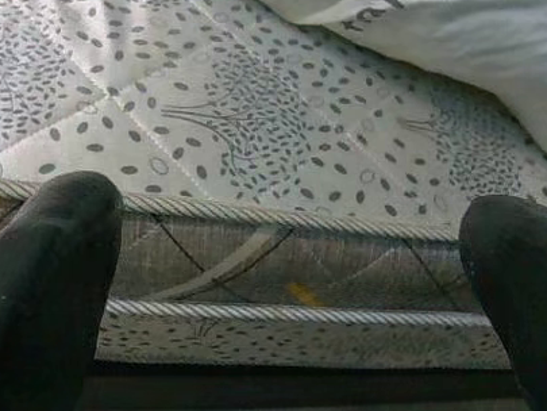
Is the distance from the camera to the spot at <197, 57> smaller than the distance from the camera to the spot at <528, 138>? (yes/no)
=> yes
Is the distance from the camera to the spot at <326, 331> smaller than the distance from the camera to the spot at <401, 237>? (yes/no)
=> no
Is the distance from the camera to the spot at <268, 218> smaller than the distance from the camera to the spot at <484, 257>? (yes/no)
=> no
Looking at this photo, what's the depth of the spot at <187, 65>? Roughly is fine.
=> 36cm
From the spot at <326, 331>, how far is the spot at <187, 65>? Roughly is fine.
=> 21cm
